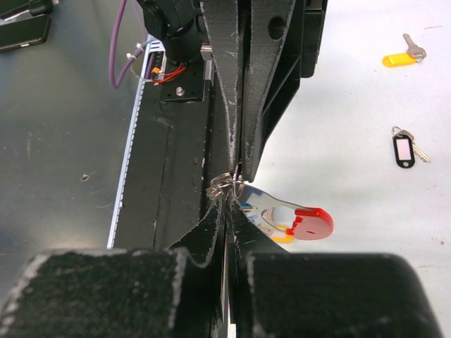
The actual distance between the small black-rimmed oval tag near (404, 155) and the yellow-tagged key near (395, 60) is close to 16.0 cm.
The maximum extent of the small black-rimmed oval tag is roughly 4.6 cm.
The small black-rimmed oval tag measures 2.3 cm across.
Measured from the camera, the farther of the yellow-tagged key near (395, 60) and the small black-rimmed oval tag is the yellow-tagged key.
